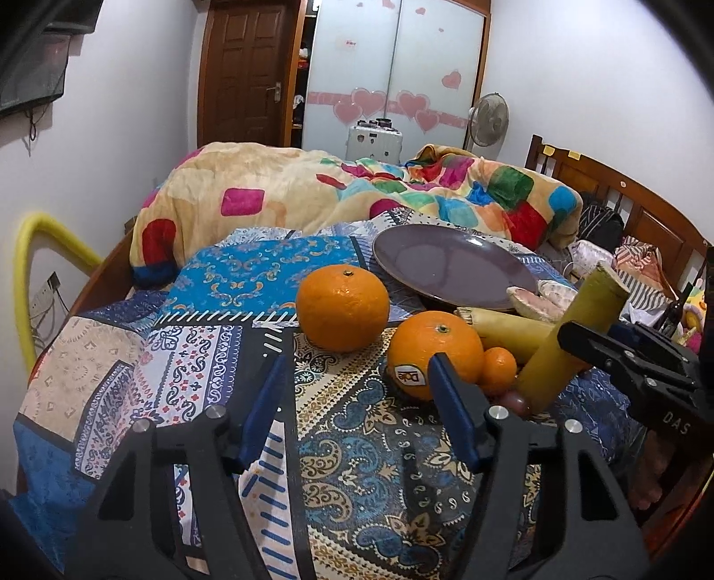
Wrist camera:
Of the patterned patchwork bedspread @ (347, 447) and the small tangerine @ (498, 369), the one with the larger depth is the small tangerine.
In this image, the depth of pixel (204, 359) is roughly 6.7 inches.
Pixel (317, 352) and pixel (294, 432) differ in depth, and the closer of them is pixel (294, 432).
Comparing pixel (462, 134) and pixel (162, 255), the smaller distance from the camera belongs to pixel (162, 255).
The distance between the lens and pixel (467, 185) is 33.5 inches.
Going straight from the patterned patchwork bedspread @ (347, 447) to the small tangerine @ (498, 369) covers 4.2 inches.
